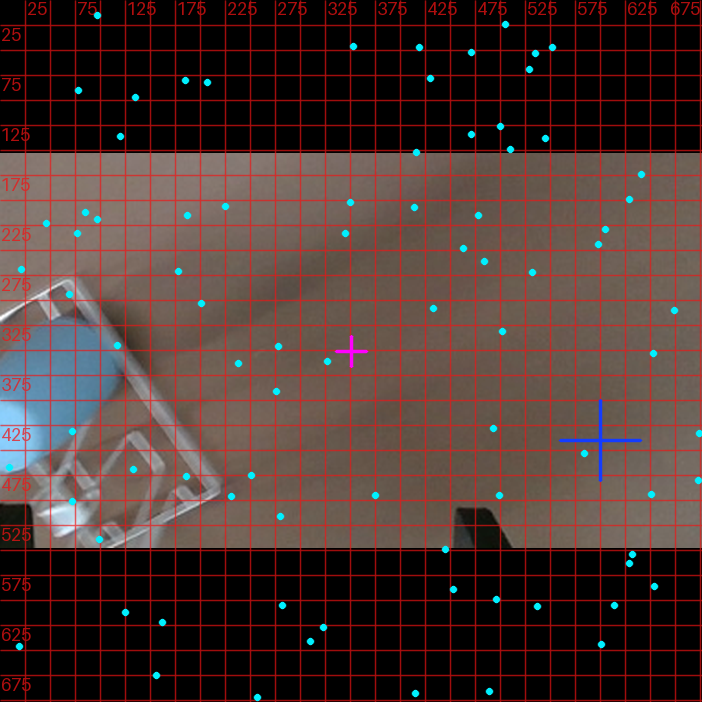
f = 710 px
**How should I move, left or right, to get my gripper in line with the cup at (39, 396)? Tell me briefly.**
Left for the cup at (39, 396).

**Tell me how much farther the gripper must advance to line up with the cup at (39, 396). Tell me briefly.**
Estimated 28.3 cm.

